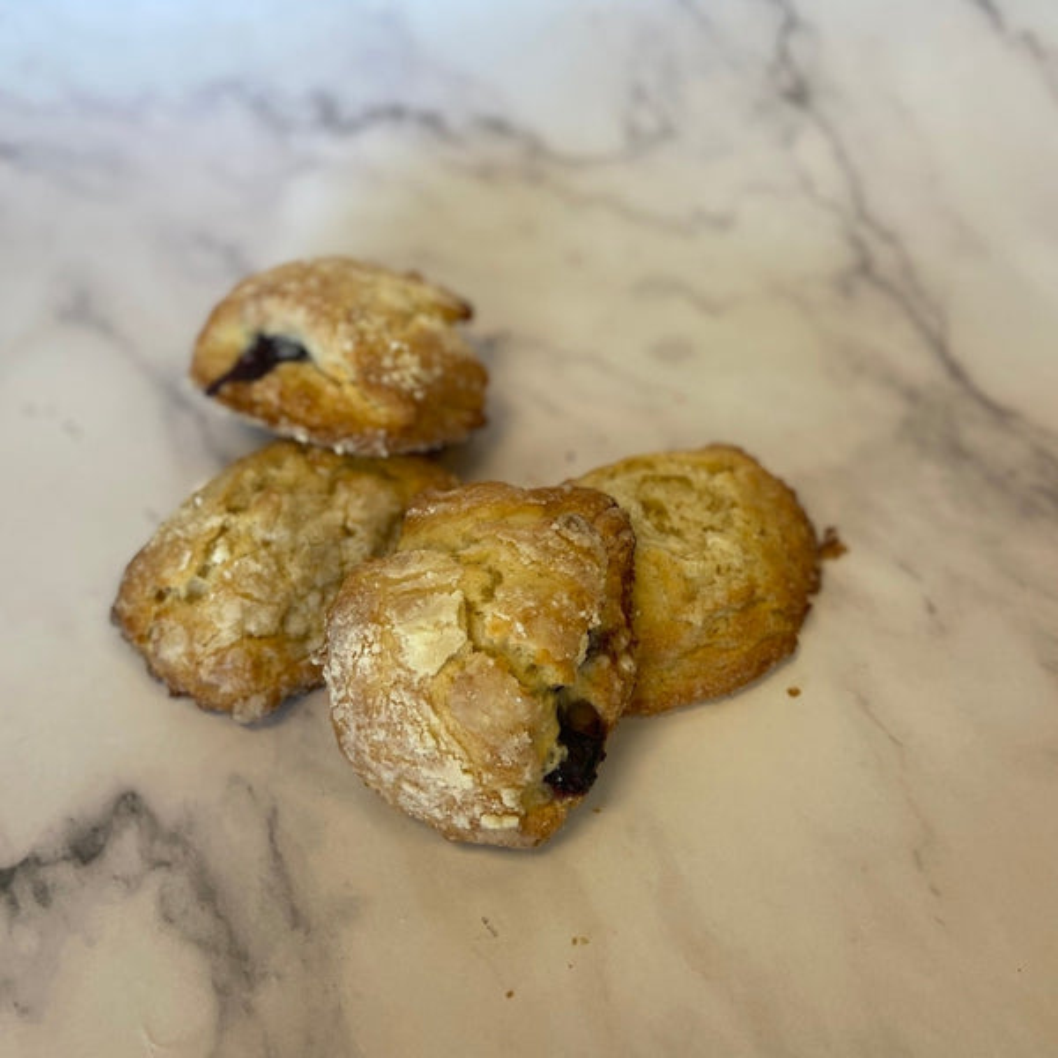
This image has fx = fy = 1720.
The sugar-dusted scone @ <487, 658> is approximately 0.070 metres in width.
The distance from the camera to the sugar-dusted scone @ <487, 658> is 0.383 metres.
